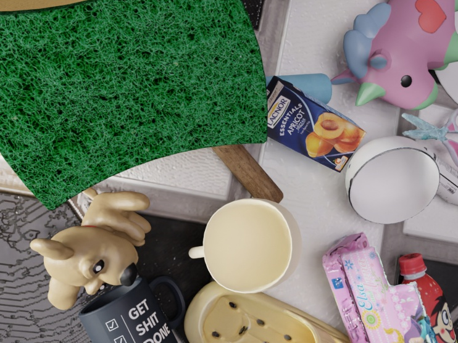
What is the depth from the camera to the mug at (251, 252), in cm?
61.8
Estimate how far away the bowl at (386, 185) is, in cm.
69.6
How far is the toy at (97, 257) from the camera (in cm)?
57.0
